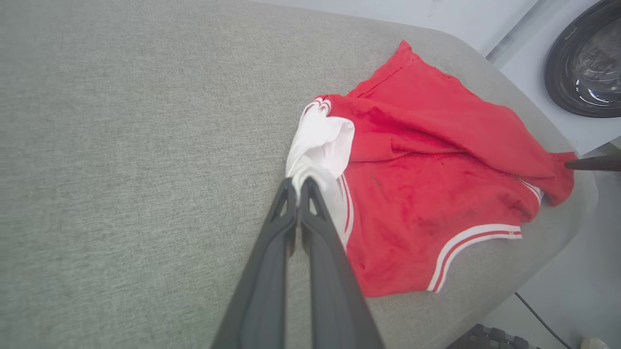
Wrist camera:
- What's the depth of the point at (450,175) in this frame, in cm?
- ~25.4cm
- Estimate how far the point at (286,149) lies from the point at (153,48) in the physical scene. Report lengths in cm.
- ~17.7cm
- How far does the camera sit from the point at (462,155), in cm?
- ~27.2cm
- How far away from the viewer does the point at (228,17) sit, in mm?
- ~315mm
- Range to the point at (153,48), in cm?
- ~23.9cm
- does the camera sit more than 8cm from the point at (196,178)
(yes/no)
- Yes
